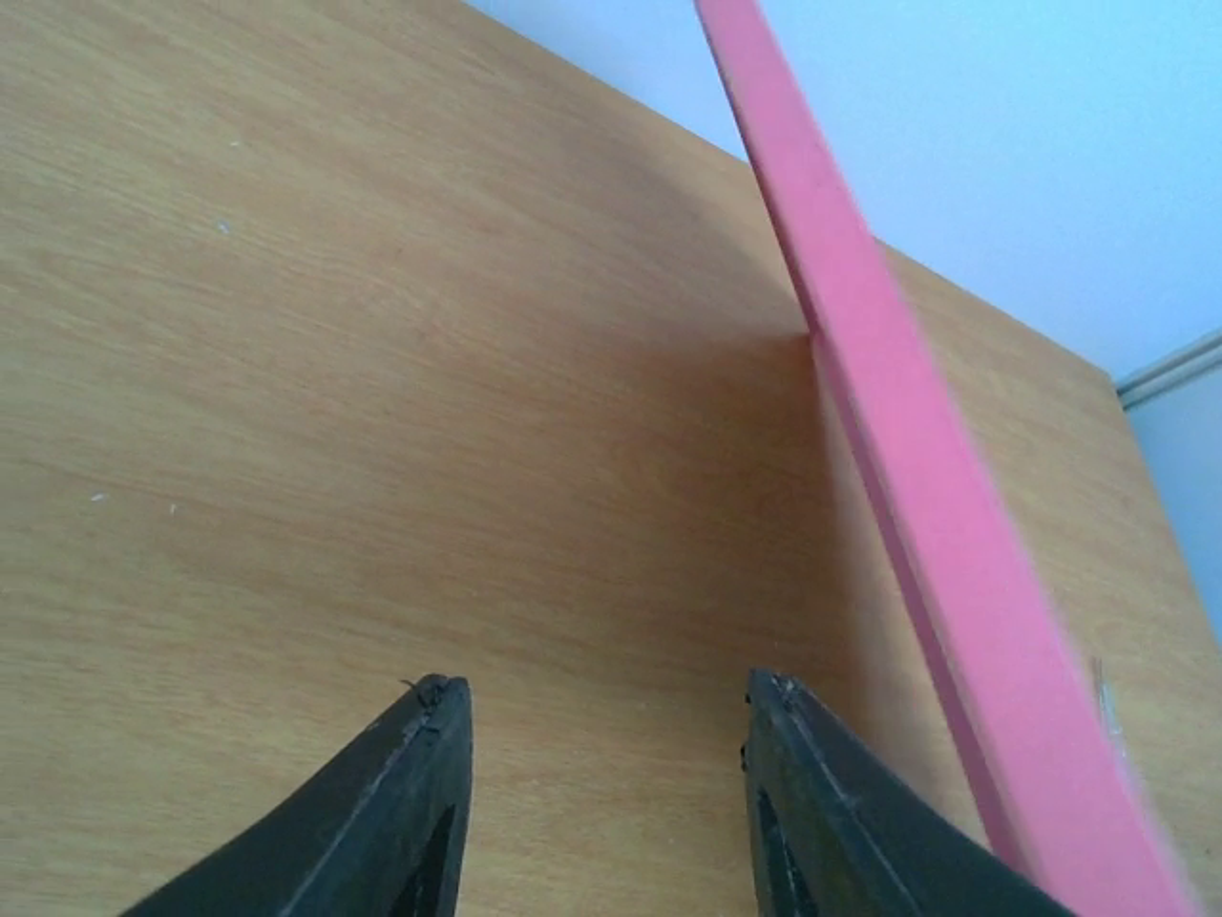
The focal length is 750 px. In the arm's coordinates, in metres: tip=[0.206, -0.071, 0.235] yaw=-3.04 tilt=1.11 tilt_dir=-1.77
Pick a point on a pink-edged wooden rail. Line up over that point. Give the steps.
Pink-edged wooden rail: at (1066, 820)
Spot straight below the gripper: (278, 847)
Error right in the picture ≈ 0.087 m
Error up in the picture ≈ -0.007 m (measured in the arm's xy plane; from this camera angle, the point appears above the landing spot)
Picture right, in the arm's axes = (cos(yaw), sin(yaw)) = (cos(-3.04), sin(-3.04)) = (-0.995, -0.101)
Picture up, in the arm's axes = (-sin(yaw), cos(yaw)) = (0.101, -0.995)
Move = error right · picture right + error up · picture up = 0.087 · (-0.995, -0.101) + (-0.007) · (0.101, -0.995) = (-0.087, -0.002) m
Target = tip + move = (0.206, -0.071) + (-0.087, -0.002) = (0.119, -0.073) m
Length of the move = √((-0.087)² + (-0.002)²) = 0.087 m
Already lined up (within 0.02 m)? 0.087 ≥ 0.02, so no
